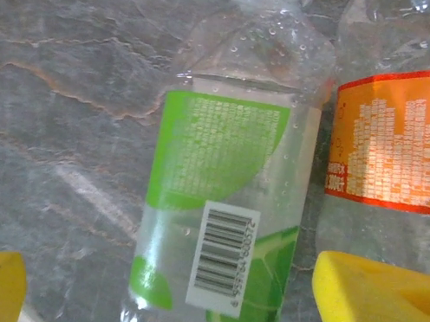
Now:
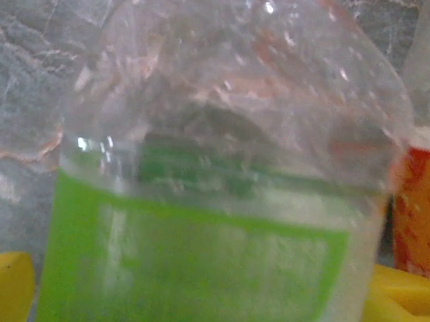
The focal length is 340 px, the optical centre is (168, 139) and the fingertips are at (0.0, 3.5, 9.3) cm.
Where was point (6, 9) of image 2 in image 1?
[134, 34]
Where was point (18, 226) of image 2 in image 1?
[130, 157]
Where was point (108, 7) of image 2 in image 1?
[189, 29]
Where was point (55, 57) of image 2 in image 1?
[158, 59]
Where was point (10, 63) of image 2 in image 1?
[133, 63]
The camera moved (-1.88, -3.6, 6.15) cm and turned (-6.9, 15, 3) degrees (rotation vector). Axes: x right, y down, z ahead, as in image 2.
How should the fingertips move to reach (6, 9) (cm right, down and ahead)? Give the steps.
In image 1: (134, 34)
Lens distortion: small
Without the rotation = (134, 34) rotated by (6.9, -15, -3) degrees = (28, -17)
Disparity in y = -17 − 9 = -26 px
Pixels from centre = -17 − 139 = -156 px
Depth = (focal length × move down − pixels from centre × move ahead) ÷ disparity = (340 × (-3.6) − (-156) × 6.15) ÷ (-26) = (-1224 − (-959.4)) ÷ (-26) = -264.6 ÷ (-26) = 10.2 cm
Right of the camera = (x − centre x) × depth ÷ focal length = (6 − 168) × 10.2 ÷ 340 = -4.9 cm
Down from the camera = (y − centre y) × depth ÷ focal length = (9 − 139) × 10.2 ÷ 340 = -3.9 cm
From the fingertips = (right, down, depth) − fingertips = (-4.9, -3.9, 10.2) − (0.0, 3.5, 9.3) = (-4.9, -7.4, 0.9) cm
Between the fingers? no
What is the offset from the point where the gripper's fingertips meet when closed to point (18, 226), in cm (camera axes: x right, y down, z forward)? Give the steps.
In image 1: (130, 157)
Lens distortion: small
Without the rotation = (130, 157) rotated by (6.9, -15, -3) degrees = (35, 120)
Disparity in y = 120 − 226 = -106 px
Pixels from centre = 120 − 139 = -19 px
Depth = (focal length × move down − pixels from centre × move ahead) ÷ disparity = (340 × (-3.6) − (-19) × 6.15) ÷ (-106) = (-1224 − (-116.85)) ÷ (-106) = -1107.15 ÷ (-106) = 10.4 cm
Right of the camera = (x − centre x) × depth ÷ focal length = (18 − 168) × 10.4 ÷ 340 = -4.6 cm
Down from the camera = (y − centre y) × depth ÷ focal length = (226 − 139) × 10.4 ÷ 340 = 2.7 cm
From the fingertips = (right, down, depth) − fingertips = (-4.6, 2.7, 10.4) − (0.0, 3.5, 9.3) = (-4.6, -0.8, 1.1) cm
Between the fingers? maybe
